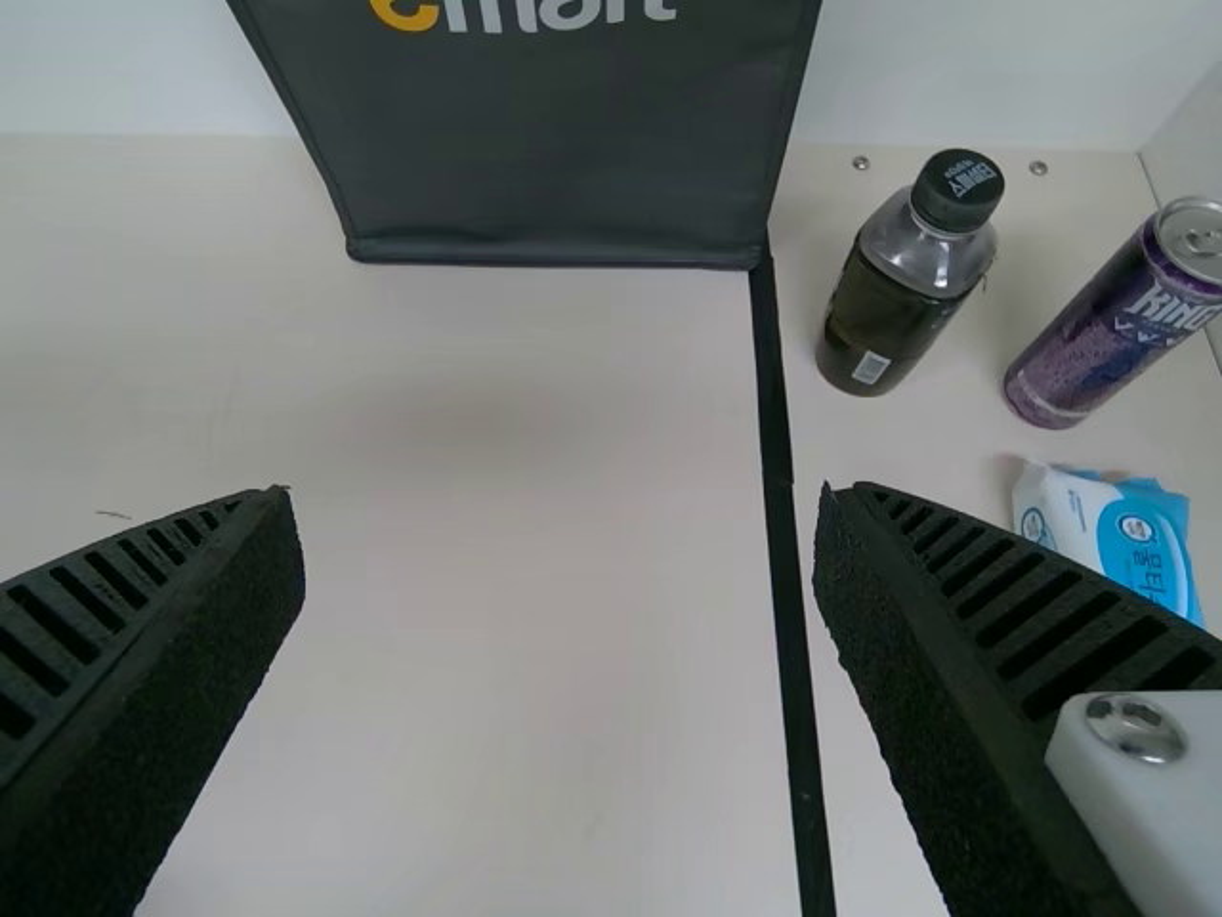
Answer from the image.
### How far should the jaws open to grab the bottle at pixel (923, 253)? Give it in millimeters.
67 mm

